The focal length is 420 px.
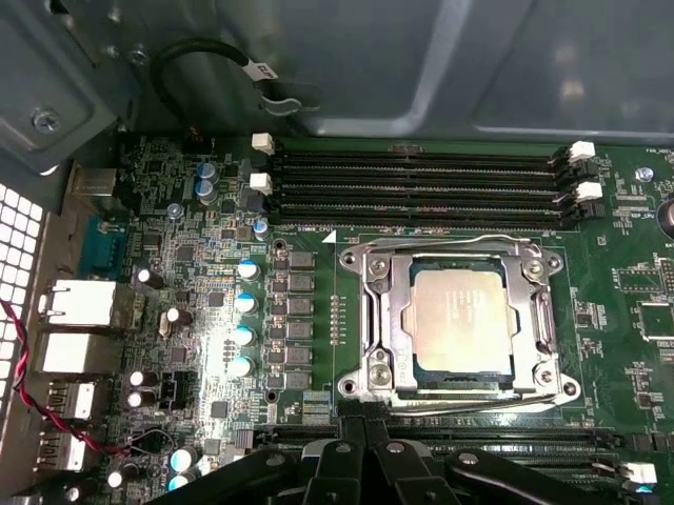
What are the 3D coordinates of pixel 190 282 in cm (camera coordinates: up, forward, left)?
(-1.1, 18.6, 6.6)

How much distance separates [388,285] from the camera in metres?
0.184

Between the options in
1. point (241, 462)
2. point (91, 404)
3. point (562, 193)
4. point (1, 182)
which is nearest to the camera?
point (241, 462)

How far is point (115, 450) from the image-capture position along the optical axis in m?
0.153

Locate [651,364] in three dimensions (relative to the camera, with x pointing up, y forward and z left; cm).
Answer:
(-4.7, 18.0, -13.8)

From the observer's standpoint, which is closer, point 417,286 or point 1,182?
point 1,182

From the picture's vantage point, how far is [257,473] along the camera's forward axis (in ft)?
0.330

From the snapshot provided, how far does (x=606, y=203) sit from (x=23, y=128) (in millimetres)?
240

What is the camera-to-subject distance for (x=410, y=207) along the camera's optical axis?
0.197 m

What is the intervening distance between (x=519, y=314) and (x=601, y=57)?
0.344 ft

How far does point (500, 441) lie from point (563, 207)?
0.357ft

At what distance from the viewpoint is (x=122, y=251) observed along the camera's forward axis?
18.7 cm

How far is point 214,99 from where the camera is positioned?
183 mm

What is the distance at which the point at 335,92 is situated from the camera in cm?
18.3

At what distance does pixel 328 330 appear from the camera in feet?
0.595

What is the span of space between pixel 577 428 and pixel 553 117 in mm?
138

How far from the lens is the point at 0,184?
0.442 ft

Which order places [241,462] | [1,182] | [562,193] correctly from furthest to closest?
[562,193] > [1,182] > [241,462]

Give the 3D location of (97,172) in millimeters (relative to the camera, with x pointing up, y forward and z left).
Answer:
(36, 172, 100)

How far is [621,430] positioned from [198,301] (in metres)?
0.189

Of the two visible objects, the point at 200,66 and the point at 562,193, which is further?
the point at 562,193

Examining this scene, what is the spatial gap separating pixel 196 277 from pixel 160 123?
0.075m

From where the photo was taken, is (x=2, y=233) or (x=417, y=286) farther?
(x=417, y=286)
